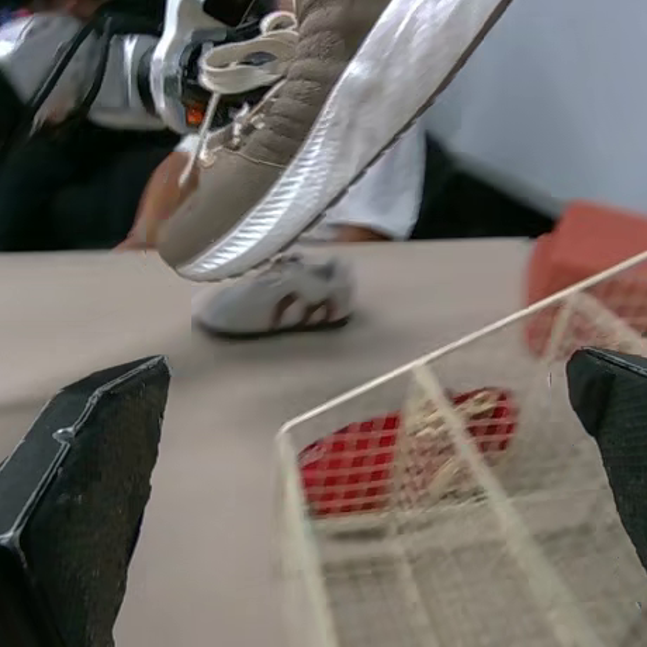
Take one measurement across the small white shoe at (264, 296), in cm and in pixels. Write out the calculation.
Real size ≈ 13.7 cm
Edges: (201, 304), (353, 287)
Size in pixels = √((353 − 201)² + (304 − 287)²) = 153 px
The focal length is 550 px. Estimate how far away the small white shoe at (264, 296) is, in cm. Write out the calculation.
Distance from the camera = focal length × real size ÷ size in pixels = 550 × 13.7 ÷ 153 = 49.2 cm
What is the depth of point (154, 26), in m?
0.35
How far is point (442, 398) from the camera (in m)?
0.23
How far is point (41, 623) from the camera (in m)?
0.06
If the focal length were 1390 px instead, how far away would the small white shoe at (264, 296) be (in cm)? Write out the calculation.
Distance from the camera = focal length × real size ÷ size in pixels = 1390 × 13.7 ÷ 153 = 124.5 cm
